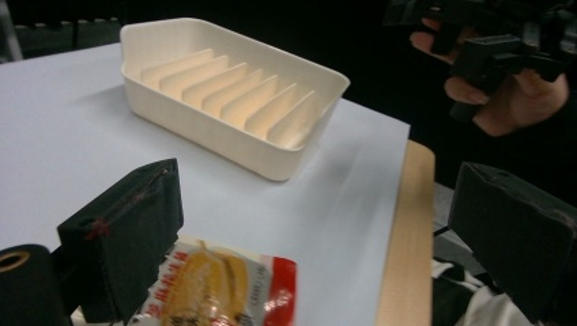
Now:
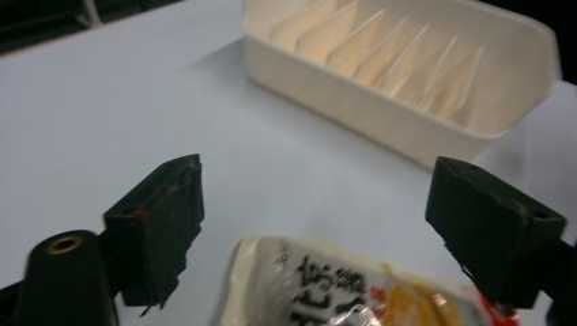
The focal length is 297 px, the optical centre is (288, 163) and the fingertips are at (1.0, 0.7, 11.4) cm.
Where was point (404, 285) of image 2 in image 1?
[208, 252]
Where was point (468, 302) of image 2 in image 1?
[259, 264]
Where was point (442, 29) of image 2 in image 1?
[273, 73]
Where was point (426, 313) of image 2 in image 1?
[217, 267]
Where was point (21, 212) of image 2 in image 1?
out of view
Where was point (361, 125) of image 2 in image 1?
[214, 146]
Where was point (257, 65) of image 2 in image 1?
[134, 101]
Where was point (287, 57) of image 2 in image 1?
[154, 94]
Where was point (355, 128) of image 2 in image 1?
[211, 148]
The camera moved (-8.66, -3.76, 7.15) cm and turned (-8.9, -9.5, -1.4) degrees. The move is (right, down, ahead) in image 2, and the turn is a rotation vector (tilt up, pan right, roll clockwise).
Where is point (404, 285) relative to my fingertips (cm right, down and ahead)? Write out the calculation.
Match in image 1: (208, 252)
Lens distortion: small
Without the rotation = (208, 252) rotated by (8.9, 9.5, 1.4) degrees = (259, 200)
Parallax in x = 259 − 404 = -145 px
Pixels from centre = 259 − 288 = -29 px
Depth = (focal length × move right − pixels from centre × move ahead) ÷ parallax = (297 × (-8.66) − (-29) × 7.15) ÷ (-145) = (-2572.02 − (-207.35)) ÷ (-145) = -2364.67 ÷ (-145) = 16.3 cm
Right of the camera = (x − centre x) × depth ÷ focal length = (404 − 288) × 16.3 ÷ 297 = 6.4 cm
Down from the camera = (y − centre y) × depth ÷ focal length = (285 − 163) × 16.3 ÷ 297 = 6.7 cm
Offset = (right, down, depth) − fingertips = (6.4, 6.7, 16.3) − (1.0, 0.7, 11.4) = (5.4, 6.0, 4.9) cm
Between the fingers? no
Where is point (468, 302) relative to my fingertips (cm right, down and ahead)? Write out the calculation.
Match in image 1: (259, 264)
Lens distortion: small
Without the rotation = (259, 264) rotated by (8.9, 9.5, 1.4) degrees = (307, 214)
Parallax in x = 307 − 468 = -161 px
Pixels from centre = 307 − 288 = 19 px
Depth = (focal length × move right − pixels from centre × move ahead) ÷ parallax = (297 × (-8.66) − 19 × 7.15) ÷ (-161) = (-2572.02 − 135.85) ÷ (-161) = -2707.87 ÷ (-161) = 16.8 cm
Right of the camera ≈ 10.3 cm
Down from the camera ≈ 8.0 cm
Offset = (right, down, depth) − fingertips = (10.3, 8.0, 16.8) − (1.0, 0.7, 11.4) = (9.3, 7.3, 5.4) cm
Between the fingers? no
